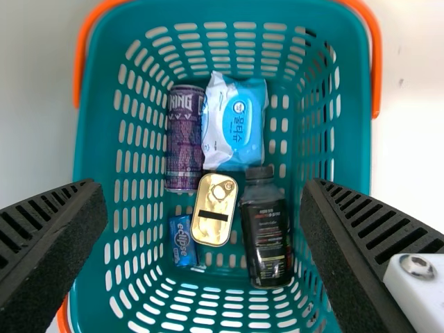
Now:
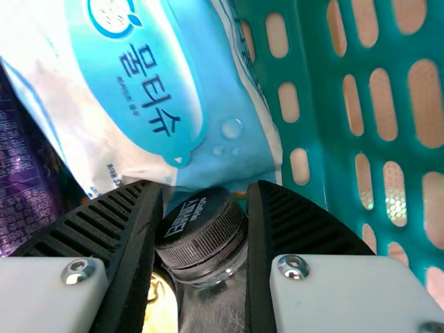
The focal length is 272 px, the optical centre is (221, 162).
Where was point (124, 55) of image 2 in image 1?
[236, 117]
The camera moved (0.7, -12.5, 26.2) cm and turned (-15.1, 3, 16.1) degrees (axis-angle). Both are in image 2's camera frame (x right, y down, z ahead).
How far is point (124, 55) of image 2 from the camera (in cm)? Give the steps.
Same point in image 1: (236, 117)
Lens distortion: small
Without the rotation = (236, 117) rotated by (15.1, -3, -16.1) degrees = (198, 38)
Parallax in x = 198 - 124 = 74 px
Pixels from centre = 198 - 221 = -23 px
Depth = (focal length * move right - pixels from centre * move ahead) / parallax = (272 * 0.7 - (-23) * 26.2) / 74 = (190.4 - (-602.6)) / 74 = 793 / 74 = 10.7 cm
